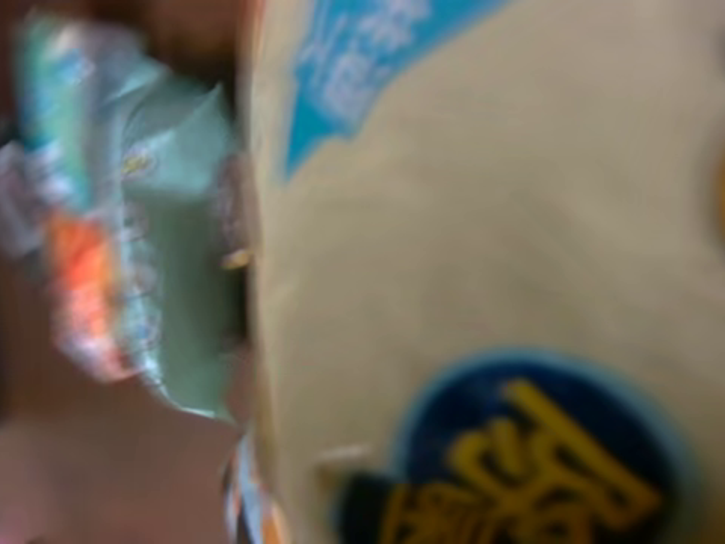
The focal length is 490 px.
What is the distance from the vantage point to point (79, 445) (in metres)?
0.335

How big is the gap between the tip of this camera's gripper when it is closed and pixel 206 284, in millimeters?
134

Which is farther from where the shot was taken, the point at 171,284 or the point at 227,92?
the point at 171,284

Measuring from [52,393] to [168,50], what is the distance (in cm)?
25.7

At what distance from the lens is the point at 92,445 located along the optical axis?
321 mm

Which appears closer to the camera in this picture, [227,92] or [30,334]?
[227,92]

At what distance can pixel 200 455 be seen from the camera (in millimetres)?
247

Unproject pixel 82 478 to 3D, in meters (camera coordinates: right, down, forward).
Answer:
(-0.186, 0.138, 0.345)

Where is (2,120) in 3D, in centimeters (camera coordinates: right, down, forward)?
(-20.0, -8.5, 29.1)

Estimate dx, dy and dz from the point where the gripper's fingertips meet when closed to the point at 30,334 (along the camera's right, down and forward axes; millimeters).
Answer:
(-225, 7, 246)

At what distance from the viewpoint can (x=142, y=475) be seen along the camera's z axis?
0.949 feet

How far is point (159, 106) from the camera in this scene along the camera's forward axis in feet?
0.639

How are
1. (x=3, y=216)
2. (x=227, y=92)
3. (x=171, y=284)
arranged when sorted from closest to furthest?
(x=227, y=92) < (x=171, y=284) < (x=3, y=216)

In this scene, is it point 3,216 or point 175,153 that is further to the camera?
point 3,216

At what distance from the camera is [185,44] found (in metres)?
0.187

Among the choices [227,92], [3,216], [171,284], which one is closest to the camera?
[227,92]

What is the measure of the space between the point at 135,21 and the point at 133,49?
0.034 ft

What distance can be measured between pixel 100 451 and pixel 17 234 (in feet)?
0.464

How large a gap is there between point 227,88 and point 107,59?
0.065 m

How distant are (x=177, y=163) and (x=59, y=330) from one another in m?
0.178

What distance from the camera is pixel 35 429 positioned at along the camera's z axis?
1.235 feet

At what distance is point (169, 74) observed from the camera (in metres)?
0.195

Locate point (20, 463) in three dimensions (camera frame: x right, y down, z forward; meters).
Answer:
(-0.271, 0.153, 0.414)

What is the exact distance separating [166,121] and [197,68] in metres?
0.023

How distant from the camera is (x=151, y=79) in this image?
199 millimetres
